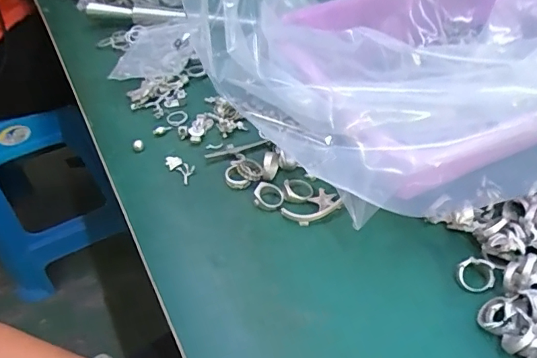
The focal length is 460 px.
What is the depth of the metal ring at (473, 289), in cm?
32.4
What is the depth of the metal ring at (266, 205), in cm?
37.7
